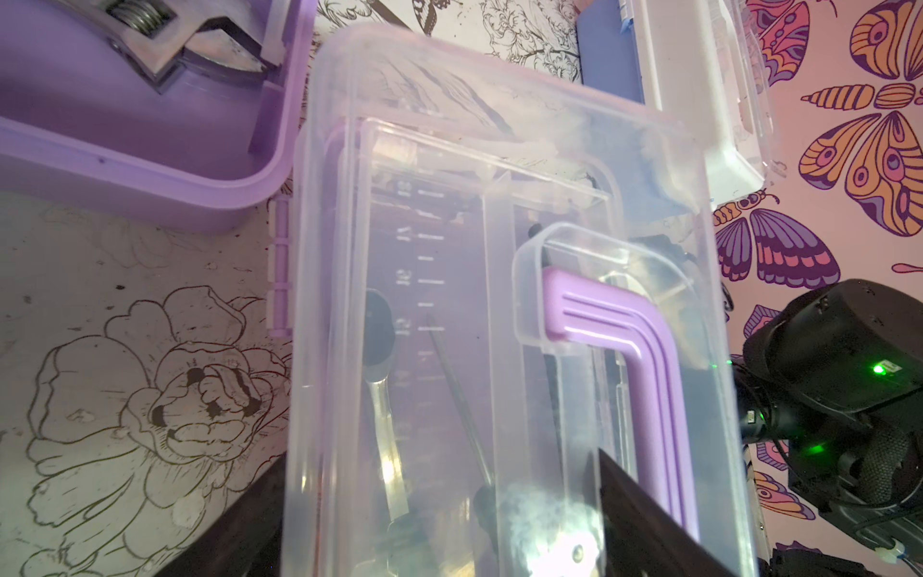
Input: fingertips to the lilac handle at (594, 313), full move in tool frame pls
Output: 40 millimeters to the right, 42 millimeters up, 12 millimeters forward
